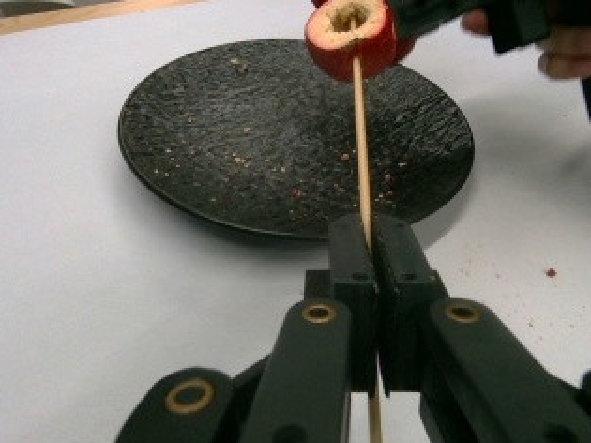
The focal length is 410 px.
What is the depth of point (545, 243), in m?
0.223
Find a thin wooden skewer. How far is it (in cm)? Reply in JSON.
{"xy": [366, 233], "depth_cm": 10.1}
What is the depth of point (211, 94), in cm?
27.1
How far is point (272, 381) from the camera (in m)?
0.056
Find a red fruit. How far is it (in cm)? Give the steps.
Location: (336, 42)
Edges: (306, 40), (394, 40)
Size in the image = 394 − 306 = 88 px
Physical size ≈ 3.7 cm
Depth = focal length × physical size / size in the image = 410 × 3.7 / 88 = 17.2 cm
